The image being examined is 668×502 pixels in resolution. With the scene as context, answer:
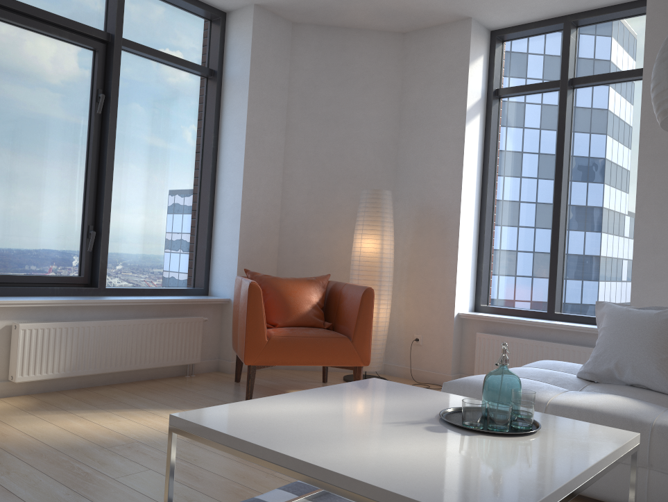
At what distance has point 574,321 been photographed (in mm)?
4706

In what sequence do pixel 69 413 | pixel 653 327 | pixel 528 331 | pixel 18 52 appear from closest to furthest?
pixel 653 327
pixel 69 413
pixel 18 52
pixel 528 331

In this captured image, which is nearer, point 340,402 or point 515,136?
point 340,402

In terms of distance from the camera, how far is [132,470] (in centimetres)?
264

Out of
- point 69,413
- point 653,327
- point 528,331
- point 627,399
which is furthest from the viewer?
point 528,331

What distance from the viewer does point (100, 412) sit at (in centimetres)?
354

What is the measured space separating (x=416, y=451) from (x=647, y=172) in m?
3.25

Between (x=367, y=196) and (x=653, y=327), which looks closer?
(x=653, y=327)

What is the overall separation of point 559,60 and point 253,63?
2.48 m

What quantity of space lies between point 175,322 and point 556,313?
9.56ft

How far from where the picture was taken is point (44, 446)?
2880 mm

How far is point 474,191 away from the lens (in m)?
5.16

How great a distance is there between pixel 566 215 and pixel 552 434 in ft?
10.7

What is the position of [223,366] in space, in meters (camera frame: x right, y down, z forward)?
(-0.90, 0.94, 4.98)

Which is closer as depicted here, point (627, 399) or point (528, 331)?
point (627, 399)

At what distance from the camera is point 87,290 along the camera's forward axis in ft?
14.2

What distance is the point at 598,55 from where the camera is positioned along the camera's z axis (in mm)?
4818

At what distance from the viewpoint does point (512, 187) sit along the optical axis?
5.21 m

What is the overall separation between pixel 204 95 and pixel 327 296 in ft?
6.64

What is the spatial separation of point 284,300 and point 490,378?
2395mm

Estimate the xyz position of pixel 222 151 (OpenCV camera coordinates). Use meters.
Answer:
(-0.94, -0.83, 5.15)

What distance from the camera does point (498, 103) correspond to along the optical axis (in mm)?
5322

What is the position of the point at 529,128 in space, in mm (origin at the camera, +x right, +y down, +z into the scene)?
(1626, -1015, 5142)
